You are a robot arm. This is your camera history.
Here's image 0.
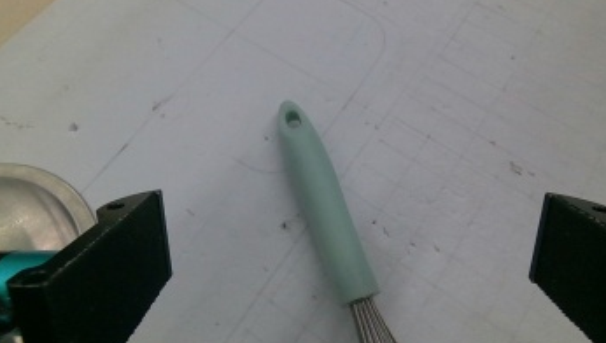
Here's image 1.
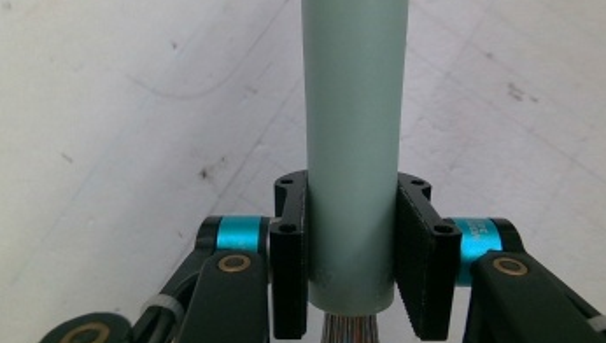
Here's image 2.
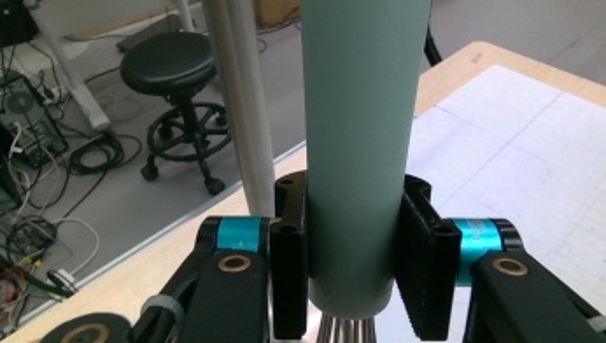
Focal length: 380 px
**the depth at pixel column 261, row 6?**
about 216.9 centimetres

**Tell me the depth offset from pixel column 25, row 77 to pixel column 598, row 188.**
about -84.0 centimetres

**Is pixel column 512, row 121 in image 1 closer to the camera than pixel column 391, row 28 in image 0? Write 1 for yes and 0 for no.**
1

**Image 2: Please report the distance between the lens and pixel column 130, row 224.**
about 132.3 centimetres

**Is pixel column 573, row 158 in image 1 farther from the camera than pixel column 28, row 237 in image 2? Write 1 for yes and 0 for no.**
0

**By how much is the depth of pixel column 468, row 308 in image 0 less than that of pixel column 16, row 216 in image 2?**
113.2 centimetres

